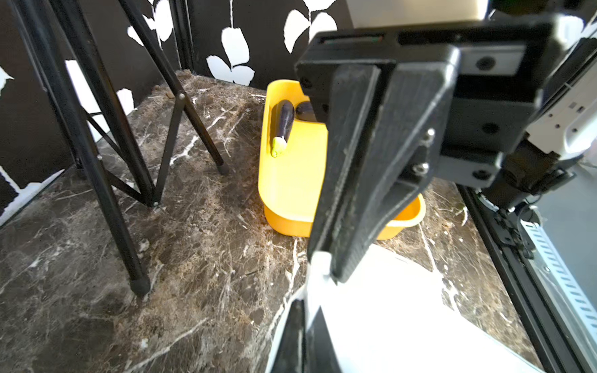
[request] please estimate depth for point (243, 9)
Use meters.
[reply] About 0.56 meters
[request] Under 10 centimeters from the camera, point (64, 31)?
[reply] No
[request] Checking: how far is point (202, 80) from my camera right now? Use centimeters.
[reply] About 60 centimeters
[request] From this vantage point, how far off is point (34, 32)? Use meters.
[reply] About 0.14 meters
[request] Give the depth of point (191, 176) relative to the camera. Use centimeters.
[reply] About 39 centimeters
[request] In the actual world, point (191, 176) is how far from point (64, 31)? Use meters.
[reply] About 0.23 meters
